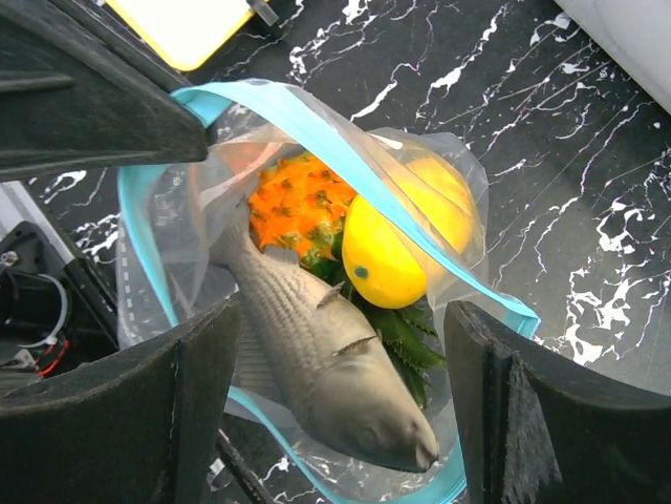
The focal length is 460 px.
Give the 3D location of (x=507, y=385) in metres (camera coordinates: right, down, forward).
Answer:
(0.034, 0.027, 0.088)

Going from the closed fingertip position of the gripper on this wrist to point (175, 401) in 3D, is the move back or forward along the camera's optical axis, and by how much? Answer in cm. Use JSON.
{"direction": "back", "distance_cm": 5.0}

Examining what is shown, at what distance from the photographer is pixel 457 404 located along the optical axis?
13.2 centimetres

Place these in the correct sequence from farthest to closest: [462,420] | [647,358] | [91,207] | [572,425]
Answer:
[91,207], [647,358], [462,420], [572,425]

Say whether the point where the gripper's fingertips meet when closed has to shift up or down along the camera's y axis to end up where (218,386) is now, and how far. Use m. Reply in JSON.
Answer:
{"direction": "down", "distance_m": 0.019}

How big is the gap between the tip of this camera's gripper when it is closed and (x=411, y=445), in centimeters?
6.9

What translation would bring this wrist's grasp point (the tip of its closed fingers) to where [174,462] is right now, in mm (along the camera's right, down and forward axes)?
(-36, 26, -51)

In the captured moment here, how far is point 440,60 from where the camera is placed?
15.62 inches

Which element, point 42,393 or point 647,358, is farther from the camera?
point 647,358

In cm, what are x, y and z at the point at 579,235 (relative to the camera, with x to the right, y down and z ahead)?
(18.4, -1.2, 33.0)

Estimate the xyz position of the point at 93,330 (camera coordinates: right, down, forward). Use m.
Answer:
(-0.214, 0.069, 0.416)

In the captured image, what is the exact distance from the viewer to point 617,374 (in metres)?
0.301

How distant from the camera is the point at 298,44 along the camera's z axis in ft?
1.446

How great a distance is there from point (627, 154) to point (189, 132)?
0.339 m

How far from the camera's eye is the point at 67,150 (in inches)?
5.10

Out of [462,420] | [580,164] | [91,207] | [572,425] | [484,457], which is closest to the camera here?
[572,425]

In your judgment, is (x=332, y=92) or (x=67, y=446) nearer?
(x=67, y=446)

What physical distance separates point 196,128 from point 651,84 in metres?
0.347

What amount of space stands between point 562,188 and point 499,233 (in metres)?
0.060

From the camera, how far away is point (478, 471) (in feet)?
0.356

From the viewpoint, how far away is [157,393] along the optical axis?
0.298 ft

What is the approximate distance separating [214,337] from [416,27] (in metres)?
0.381

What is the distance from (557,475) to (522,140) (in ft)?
1.114

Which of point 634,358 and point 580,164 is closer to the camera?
point 634,358

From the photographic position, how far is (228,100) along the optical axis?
12.5 cm

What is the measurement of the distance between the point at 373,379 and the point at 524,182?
240 millimetres

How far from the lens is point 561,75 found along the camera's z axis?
364 millimetres
